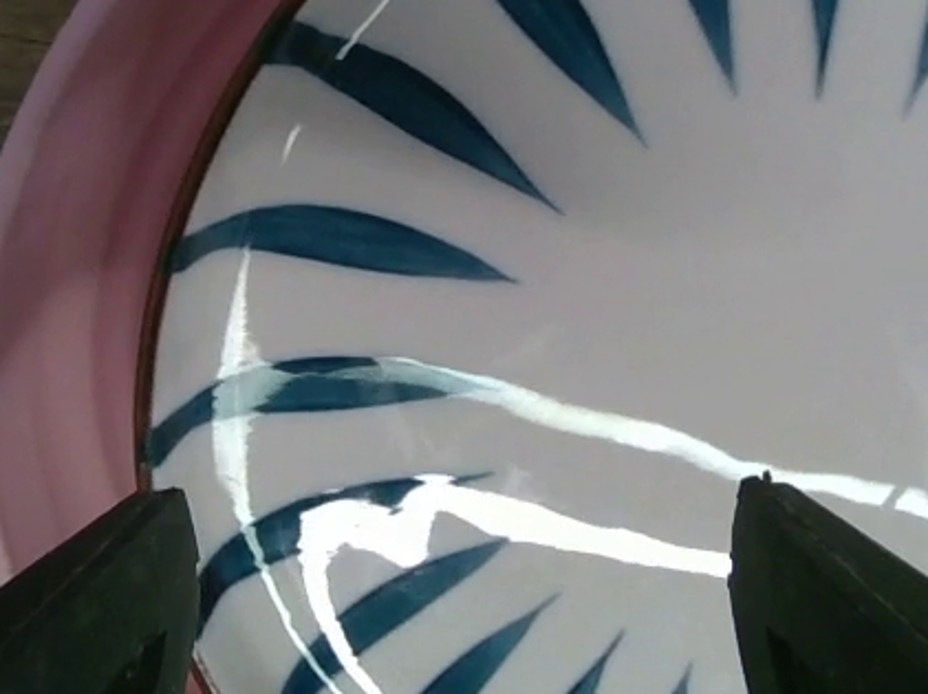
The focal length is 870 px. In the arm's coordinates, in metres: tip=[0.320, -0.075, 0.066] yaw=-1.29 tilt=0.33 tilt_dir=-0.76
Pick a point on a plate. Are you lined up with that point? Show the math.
Plate: pixel (697, 150)
Going straight down, the gripper lands at: (392, 394)
Offset right in the picture ≈ 0.047 m
Offset up in the picture ≈ 0.035 m
Picture right, in the arm's axes = (cos(yaw), sin(yaw)) = (cos(-1.29), sin(-1.29)) = (0.277, -0.961)
Picture up, in the arm's axes = (-sin(yaw), cos(yaw)) = (0.961, 0.277)
Move = offset right * picture right + offset up * picture up = 0.047 * (0.277, -0.961) + 0.035 * (0.961, 0.277) = (0.047, -0.035) m
New position = tip + move = (0.320, -0.075) + (0.047, -0.035) = (0.367, -0.110) m
Distance to move = sqrt(0.047^2 + (-0.035)^2) = 0.059 m
Lined up (within 0.02 m)? 0.059 >= 0.02, so no
